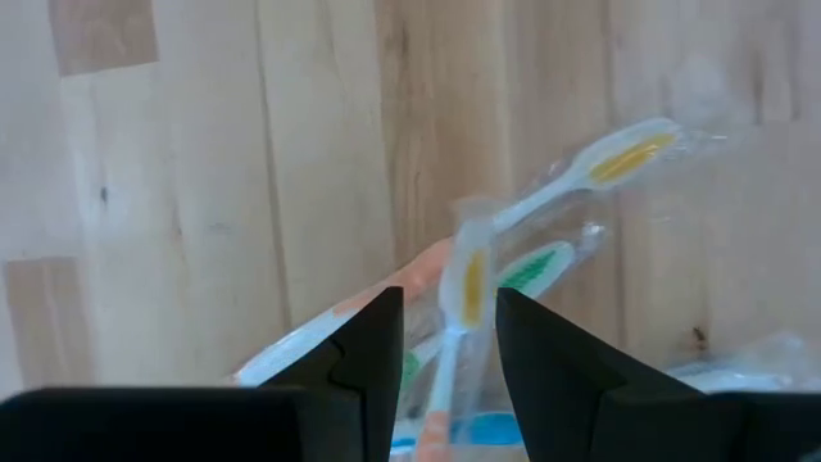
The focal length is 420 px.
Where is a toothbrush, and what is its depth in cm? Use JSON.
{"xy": [622, 153], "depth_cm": 13.7}
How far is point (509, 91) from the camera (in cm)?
14.1
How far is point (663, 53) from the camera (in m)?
0.13
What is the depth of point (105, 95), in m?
0.17
